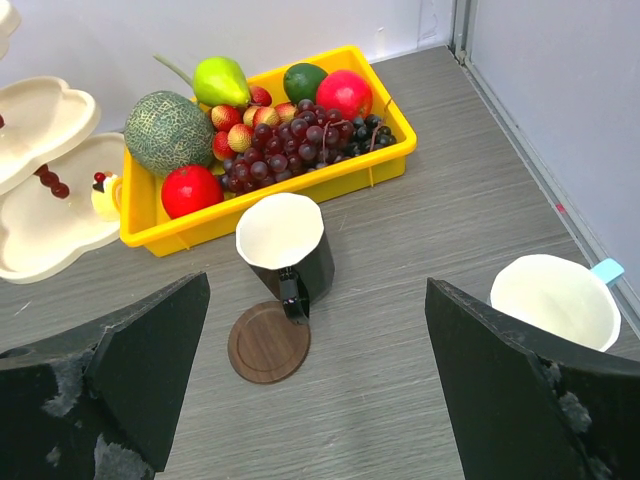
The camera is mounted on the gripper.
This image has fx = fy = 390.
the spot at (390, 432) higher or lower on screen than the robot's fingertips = Lower.
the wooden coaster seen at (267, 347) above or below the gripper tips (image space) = Below.
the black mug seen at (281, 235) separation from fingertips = 228 millimetres.
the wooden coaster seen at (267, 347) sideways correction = 54 millimetres left.
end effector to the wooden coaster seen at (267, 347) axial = 93 millimetres.
